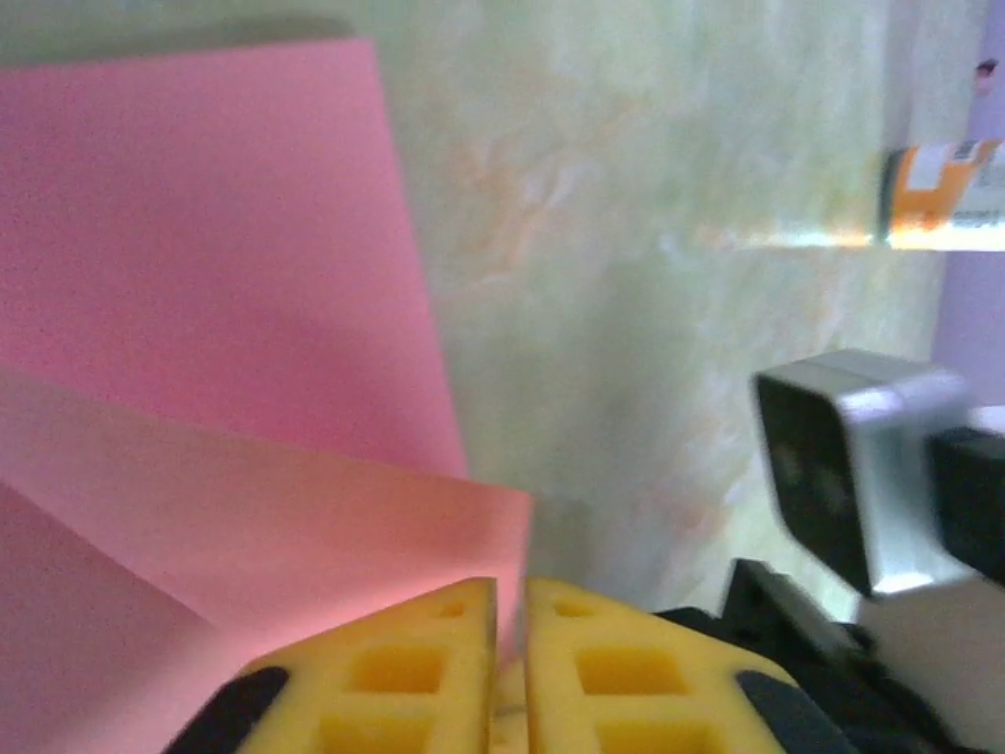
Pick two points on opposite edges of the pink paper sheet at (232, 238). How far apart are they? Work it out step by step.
Real size ≈ 5.2 cm
Endpoints: (232, 51), (232, 429)
Apparent size = 429 - 51 = 378 px
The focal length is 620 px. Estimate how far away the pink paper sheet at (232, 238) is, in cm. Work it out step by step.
Distance = focal length × real size / apparent size = 620 × 5.2 / 378 = 8.5 cm
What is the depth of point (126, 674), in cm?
8.4
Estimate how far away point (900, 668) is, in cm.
13.2
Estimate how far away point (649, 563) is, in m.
0.194
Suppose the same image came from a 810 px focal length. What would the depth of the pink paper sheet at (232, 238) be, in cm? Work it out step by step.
Distance = focal length × real size / apparent size = 810 × 5.2 / 378 = 11.1 cm
